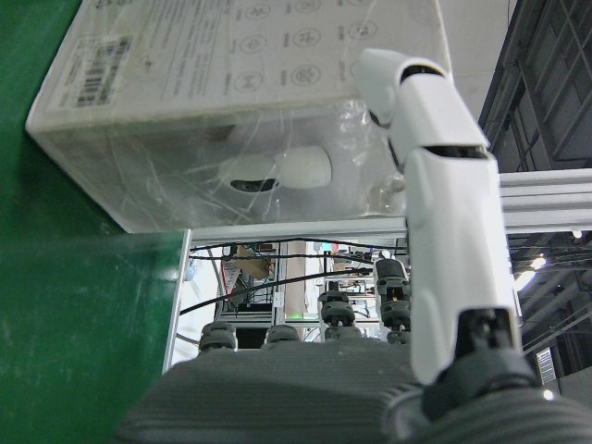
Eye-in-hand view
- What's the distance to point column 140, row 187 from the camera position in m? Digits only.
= 0.206
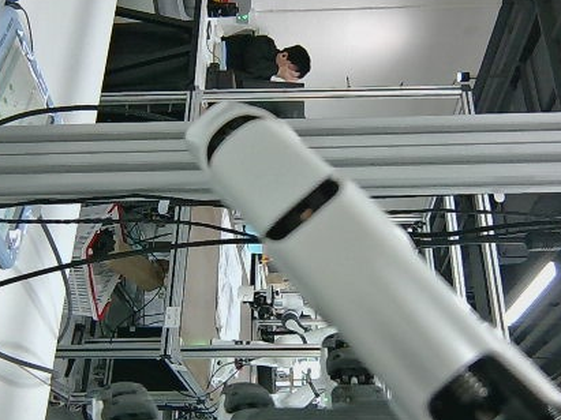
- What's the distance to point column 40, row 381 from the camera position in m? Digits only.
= 1.094
